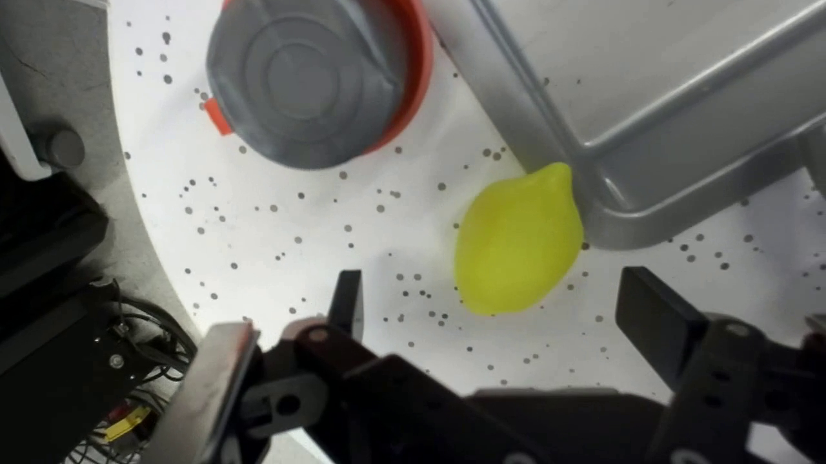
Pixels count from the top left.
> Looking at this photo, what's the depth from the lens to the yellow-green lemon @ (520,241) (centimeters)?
15.0
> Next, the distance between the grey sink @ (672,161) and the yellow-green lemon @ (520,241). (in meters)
0.071
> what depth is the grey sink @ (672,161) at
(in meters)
0.172
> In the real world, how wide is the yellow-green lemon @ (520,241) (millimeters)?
43
